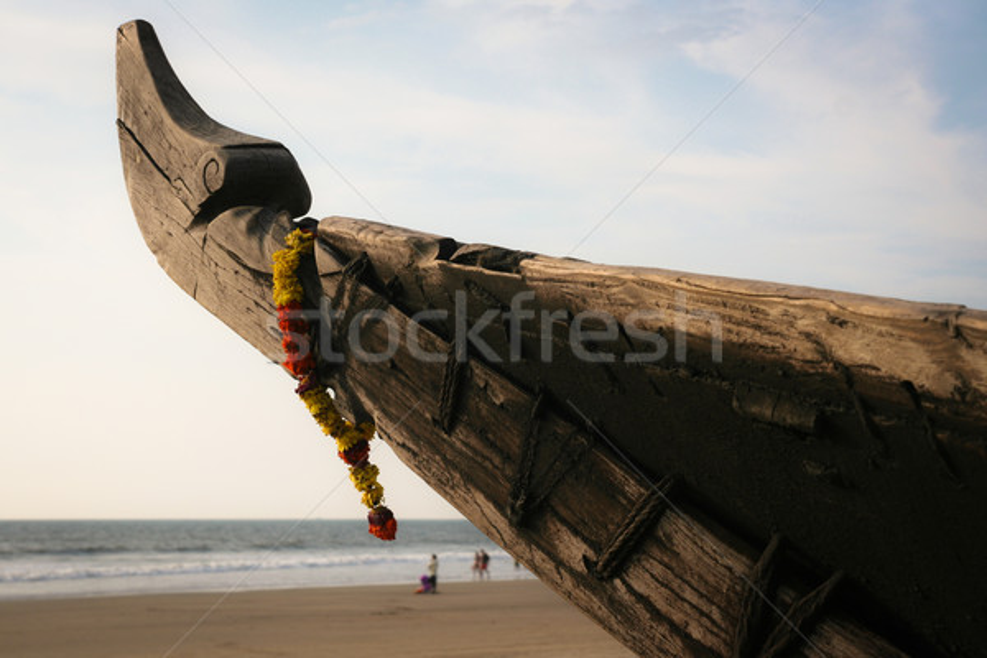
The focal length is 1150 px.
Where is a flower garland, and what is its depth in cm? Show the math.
Position in the image: (315, 390)
Edge pixels: (275, 255), (384, 538)
Size in the image = sqrt((384 - 275)**2 + (538 - 255)**2) = 303 px
Physical size ~ 48.0 cm
Depth = focal length * physical size / size in the image = 1150 * 48.0 / 303 = 182.2 cm
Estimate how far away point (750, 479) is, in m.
1.36
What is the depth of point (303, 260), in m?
1.74
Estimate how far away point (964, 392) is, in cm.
118.6
